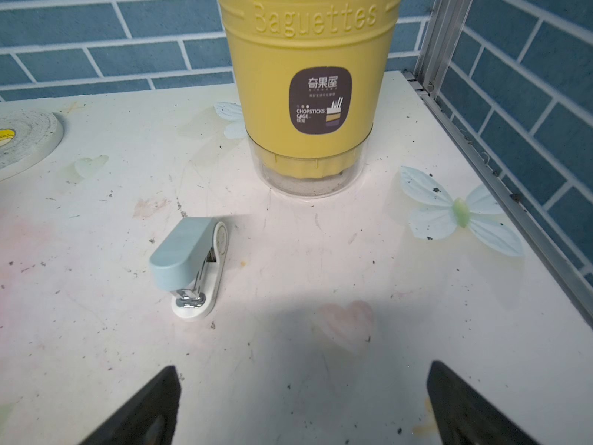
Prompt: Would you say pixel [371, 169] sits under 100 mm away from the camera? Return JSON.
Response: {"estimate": false}

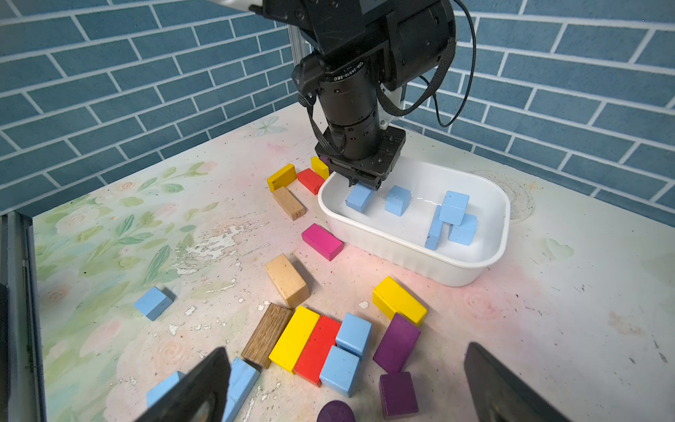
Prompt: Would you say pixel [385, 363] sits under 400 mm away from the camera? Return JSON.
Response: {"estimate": true}

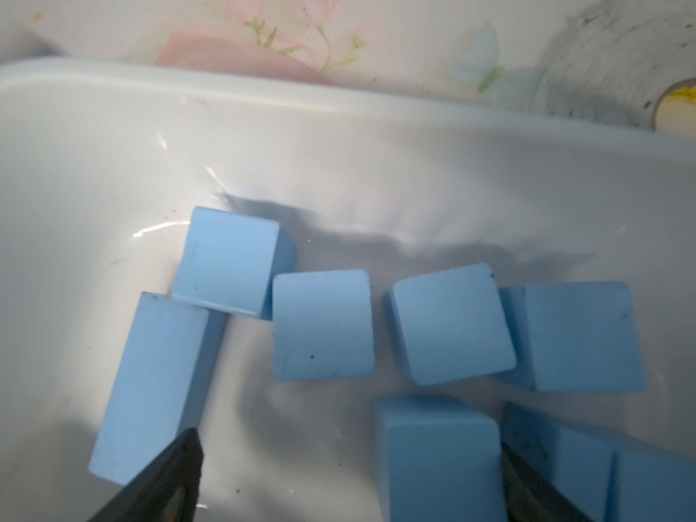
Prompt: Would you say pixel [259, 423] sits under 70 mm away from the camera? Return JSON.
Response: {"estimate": false}

